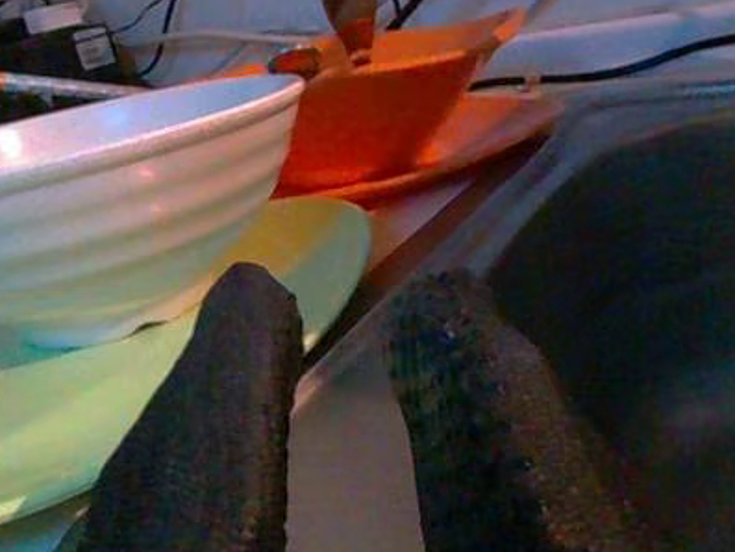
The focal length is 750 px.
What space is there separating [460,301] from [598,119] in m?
0.356

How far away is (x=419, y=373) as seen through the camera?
8.9 centimetres

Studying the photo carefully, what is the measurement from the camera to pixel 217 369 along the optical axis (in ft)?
0.245

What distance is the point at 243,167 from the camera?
21.5 centimetres

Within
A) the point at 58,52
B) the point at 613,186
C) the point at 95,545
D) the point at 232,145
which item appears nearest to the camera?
the point at 95,545

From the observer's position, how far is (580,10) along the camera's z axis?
19.97 inches

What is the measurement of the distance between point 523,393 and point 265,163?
16.6cm

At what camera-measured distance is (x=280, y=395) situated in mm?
76

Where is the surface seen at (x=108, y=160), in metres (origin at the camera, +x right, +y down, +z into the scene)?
(-0.066, -0.029, 0.180)

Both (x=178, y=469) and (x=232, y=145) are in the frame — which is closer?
(x=178, y=469)

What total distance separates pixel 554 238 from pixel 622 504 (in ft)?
0.906

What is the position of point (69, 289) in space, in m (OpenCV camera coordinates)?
(-0.087, 0.004, 0.207)

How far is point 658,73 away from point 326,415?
0.396 m

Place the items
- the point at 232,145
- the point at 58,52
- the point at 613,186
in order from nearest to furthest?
1. the point at 232,145
2. the point at 613,186
3. the point at 58,52

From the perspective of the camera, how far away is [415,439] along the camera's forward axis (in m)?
0.088

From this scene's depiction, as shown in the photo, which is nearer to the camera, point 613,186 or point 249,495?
point 249,495

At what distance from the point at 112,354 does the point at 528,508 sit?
7.28 inches

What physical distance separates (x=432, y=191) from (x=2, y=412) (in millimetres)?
214

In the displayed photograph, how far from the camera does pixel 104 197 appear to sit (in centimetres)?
18.7

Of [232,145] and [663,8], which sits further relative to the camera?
[663,8]

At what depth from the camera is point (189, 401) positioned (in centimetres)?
7.0

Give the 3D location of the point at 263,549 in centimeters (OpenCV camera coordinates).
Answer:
(-0.9, 2.2, 6.1)

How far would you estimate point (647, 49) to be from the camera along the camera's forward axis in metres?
0.489
